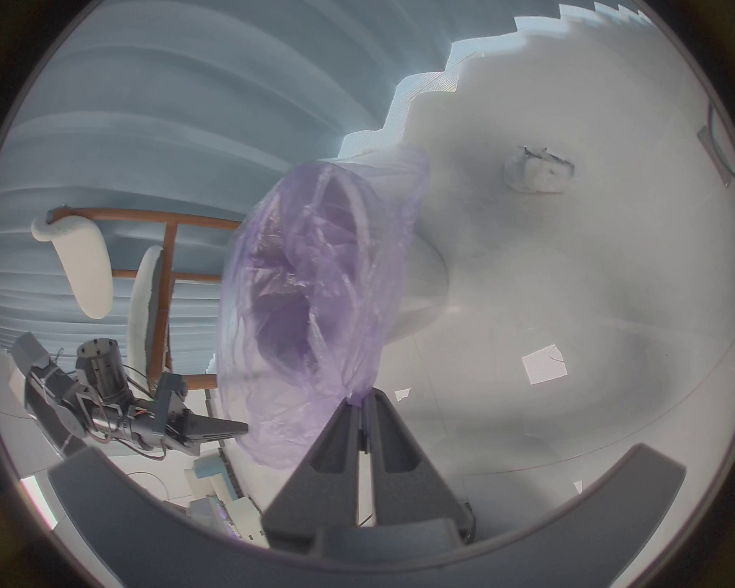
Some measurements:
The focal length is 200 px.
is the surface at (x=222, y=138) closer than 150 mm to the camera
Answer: no
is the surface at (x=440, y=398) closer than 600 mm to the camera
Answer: yes
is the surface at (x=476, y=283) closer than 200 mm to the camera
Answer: no
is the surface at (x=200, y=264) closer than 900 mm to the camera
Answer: yes
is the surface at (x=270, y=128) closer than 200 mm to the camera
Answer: no
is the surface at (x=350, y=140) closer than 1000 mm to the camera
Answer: yes
